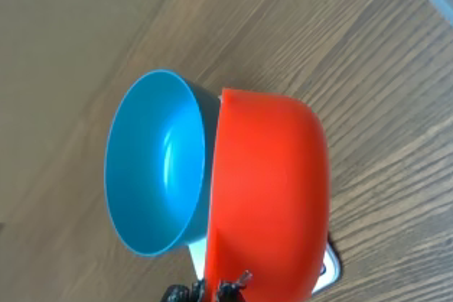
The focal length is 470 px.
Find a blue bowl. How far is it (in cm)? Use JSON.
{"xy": [163, 127], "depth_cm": 48.9}
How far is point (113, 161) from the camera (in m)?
0.483
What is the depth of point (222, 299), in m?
0.084
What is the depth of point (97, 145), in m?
0.733
